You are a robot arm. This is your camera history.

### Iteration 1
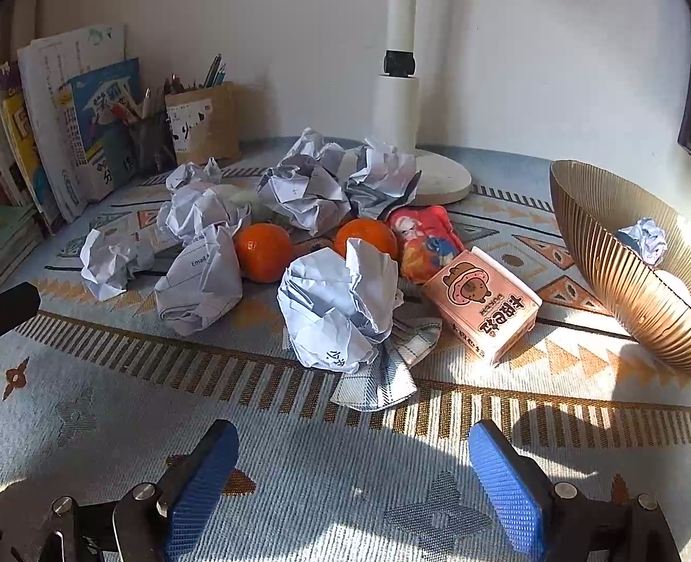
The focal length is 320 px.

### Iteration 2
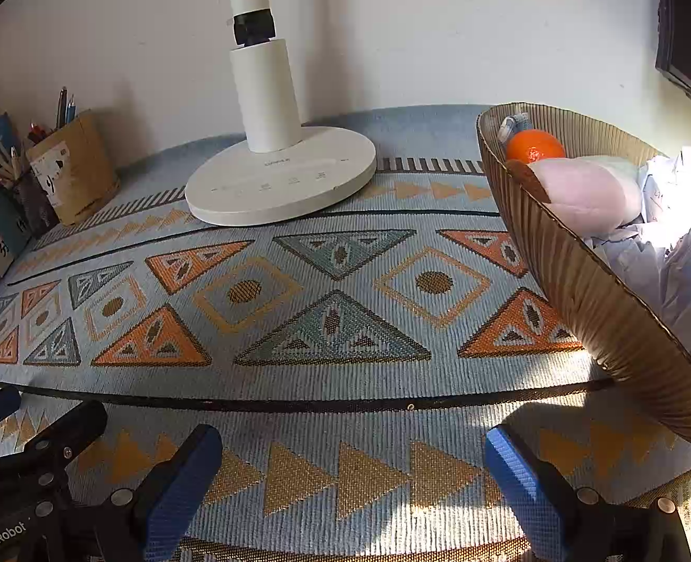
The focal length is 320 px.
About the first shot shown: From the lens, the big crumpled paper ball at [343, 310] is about 0.128 m away.
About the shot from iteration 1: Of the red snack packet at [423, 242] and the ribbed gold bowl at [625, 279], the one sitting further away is the red snack packet.
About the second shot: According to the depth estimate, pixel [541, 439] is 0.099 m from the camera.
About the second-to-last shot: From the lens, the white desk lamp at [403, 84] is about 0.296 m away.
